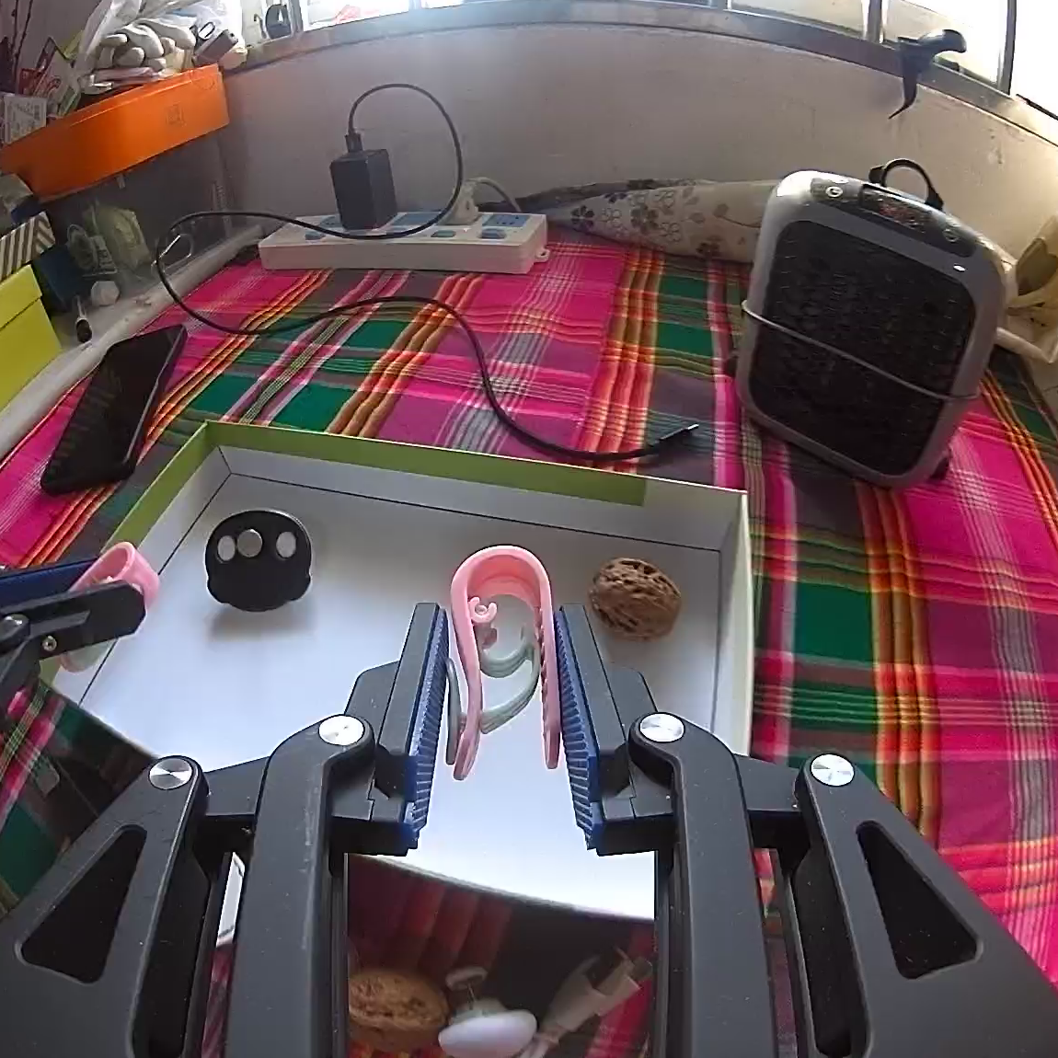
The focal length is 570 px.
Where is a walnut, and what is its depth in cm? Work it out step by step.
Location: (632, 594)
Endpoints: (617, 633), (652, 565)
Apparent span = √((652 - 617)² + (633 - 565)²) = 76 px
Actual span ≈ 2.5 cm
Distance from the camera = focal length × actual span / apparent span = 570 × 2.5 / 76 = 18.8 cm
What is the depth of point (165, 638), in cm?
20.1
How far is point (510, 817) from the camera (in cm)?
15.1
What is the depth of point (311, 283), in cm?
43.3
